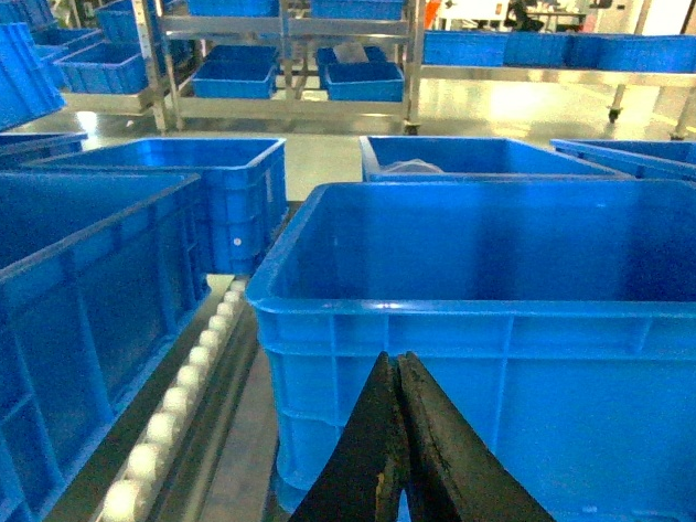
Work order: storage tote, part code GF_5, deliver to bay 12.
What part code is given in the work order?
GF_5
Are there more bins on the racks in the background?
Yes, there are.
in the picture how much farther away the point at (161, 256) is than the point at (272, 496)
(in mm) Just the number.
137
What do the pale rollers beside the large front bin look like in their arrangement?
They form a single line of rounded, whitish shapes running away from the camera.
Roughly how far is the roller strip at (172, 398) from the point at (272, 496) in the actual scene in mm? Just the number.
147
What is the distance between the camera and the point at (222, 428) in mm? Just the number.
412
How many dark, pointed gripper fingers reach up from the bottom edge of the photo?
Two
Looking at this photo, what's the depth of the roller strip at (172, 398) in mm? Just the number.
425
